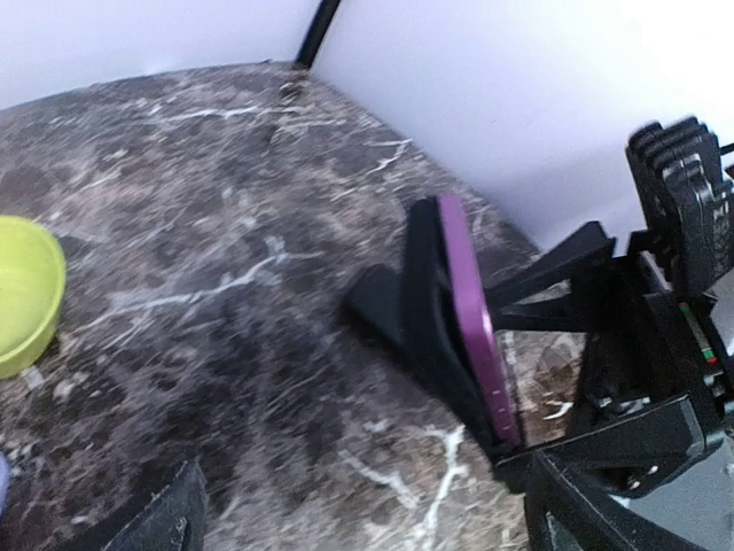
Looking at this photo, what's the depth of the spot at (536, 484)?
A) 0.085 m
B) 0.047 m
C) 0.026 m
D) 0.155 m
A

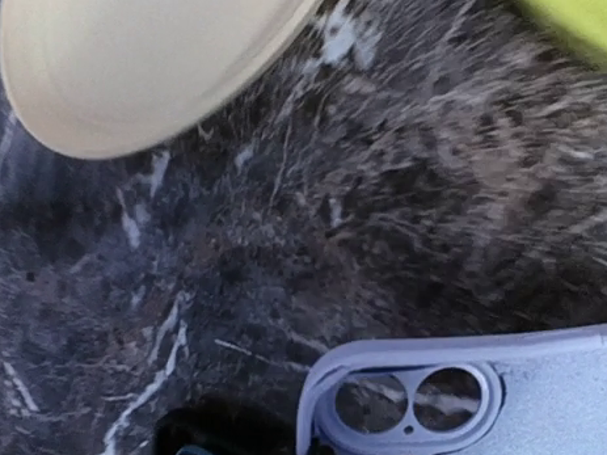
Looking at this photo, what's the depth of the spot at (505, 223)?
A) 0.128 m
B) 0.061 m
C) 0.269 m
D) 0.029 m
A

